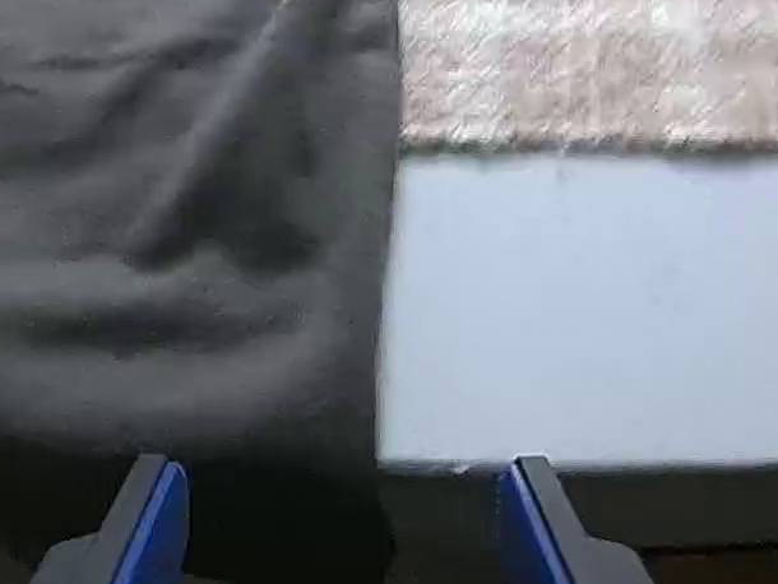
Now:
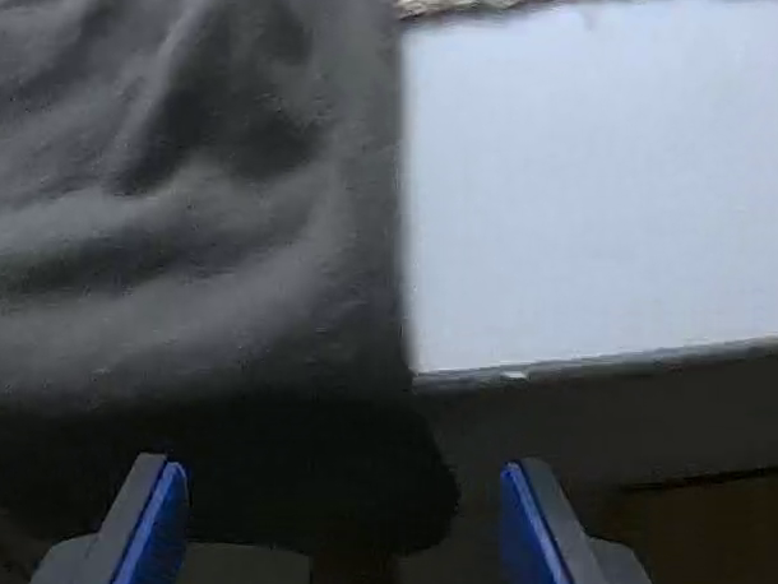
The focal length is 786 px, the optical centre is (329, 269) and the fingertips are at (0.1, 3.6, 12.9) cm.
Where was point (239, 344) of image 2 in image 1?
[235, 417]
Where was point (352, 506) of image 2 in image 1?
[308, 558]
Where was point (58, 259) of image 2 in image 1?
[74, 318]
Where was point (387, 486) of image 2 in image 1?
[341, 544]
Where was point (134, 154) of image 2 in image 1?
[151, 236]
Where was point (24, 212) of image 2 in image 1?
[45, 269]
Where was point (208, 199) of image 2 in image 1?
[213, 285]
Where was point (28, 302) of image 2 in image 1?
[43, 351]
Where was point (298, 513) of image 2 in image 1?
[265, 555]
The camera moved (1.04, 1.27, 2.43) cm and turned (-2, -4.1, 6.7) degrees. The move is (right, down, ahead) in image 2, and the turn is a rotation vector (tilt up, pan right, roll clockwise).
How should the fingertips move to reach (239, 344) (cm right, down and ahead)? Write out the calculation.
In image 1: (235, 417)
Lens distortion: small
With the camera's turn undone = (235, 417) rotated by (2, 4.1, -6.7) degrees = (308, 395)
Disparity in x = 308 - 239 = 69 px
Pixels from centre = 308 - 329 = -21 px
Depth = (focal length * move right - pixels from centre * move ahead) / disparity = (786 * 1.04 - (-21) * 2.43) / 69 = (817.44 - (-51.03)) / 69 = 868.47 / 69 = 12.6 cm
Right of the camera = (x - centre x) * depth / focal length = (239 - 329) * 12.6 / 786 = -1.4 cm
Down from the camera = (y - centre y) * depth / focal length = (344 - 269) * 12.6 / 786 = 1.2 cm
Offset = (right, down, depth) - fingertips = (-1.4, 1.2, 12.6) - (0.1, 3.6, 12.9) = (-1.5, -2.4, -0.3) cm
If I closed now, would that point be between the fingertips? no
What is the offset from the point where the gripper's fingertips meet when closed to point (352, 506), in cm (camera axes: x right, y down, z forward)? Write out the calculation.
In image 1: (308, 558)
Lens distortion: small
With the camera's turn undone = (308, 558) rotated by (2, 4.1, -6.7) degrees = (396, 525)
Disparity in x = 396 - 352 = 44 px
Pixels from centre = 396 - 329 = 67 px
Depth = (focal length * move right - pixels from centre * move ahead) / disparity = (786 * 1.04 - 67 * 2.43) / 44 = (817.44 - 162.81) / 44 = 654.63 / 44 = 14.9 cm
Right of the camera = (x - centre x) * depth / focal length = (352 - 329) * 14.9 / 786 = 0.4 cm
Down from the camera = (y - centre y) * depth / focal length = (506 - 269) * 14.9 / 786 = 4.5 cm
Offset = (right, down, depth) - fingertips = (0.4, 4.5, 14.9) - (0.1, 3.6, 12.9) = (0.3, 0.9, 2.0) cm
If I closed now, would that point be between the fingertips? no
